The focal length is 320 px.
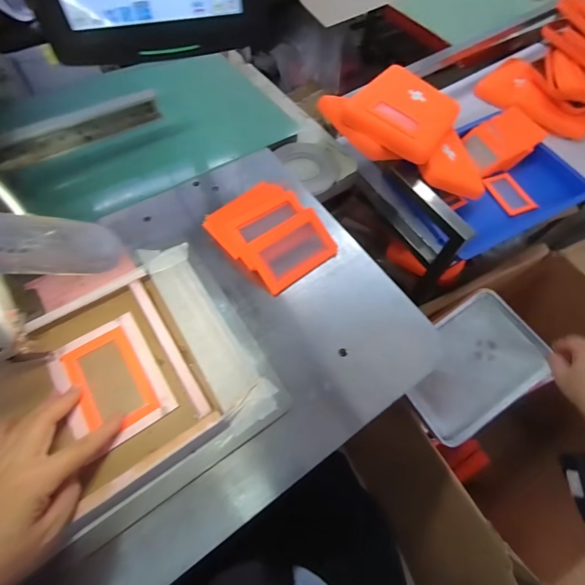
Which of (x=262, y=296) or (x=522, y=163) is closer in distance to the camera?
(x=262, y=296)

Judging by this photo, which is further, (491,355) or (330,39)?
(330,39)

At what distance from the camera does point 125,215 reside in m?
0.411

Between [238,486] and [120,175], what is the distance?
1.625 ft

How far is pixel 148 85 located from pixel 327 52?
71.9cm

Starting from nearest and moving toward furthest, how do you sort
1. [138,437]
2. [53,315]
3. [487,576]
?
[138,437] < [53,315] < [487,576]

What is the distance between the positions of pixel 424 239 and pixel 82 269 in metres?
0.611

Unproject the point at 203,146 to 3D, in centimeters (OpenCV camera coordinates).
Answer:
(-18.0, -29.5, 65.5)

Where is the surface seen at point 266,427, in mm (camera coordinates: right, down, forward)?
(-26, 134, 322)

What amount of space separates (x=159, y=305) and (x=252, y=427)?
17.2 centimetres

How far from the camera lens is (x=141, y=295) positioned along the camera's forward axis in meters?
0.370

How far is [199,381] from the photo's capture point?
33.2 centimetres

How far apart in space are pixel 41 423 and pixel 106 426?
49 millimetres

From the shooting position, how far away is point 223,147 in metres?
0.688

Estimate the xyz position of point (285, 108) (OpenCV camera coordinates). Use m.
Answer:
(-0.016, -0.418, 0.732)

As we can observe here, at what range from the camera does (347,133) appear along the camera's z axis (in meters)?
0.574

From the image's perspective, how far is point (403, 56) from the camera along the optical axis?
1.723 metres

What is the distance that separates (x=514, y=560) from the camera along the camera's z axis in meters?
0.495

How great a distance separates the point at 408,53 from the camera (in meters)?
1.715

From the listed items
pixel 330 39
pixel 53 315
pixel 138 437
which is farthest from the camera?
pixel 330 39

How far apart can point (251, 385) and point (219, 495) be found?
0.100m

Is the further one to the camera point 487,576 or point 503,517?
point 503,517

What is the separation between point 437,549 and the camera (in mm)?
545
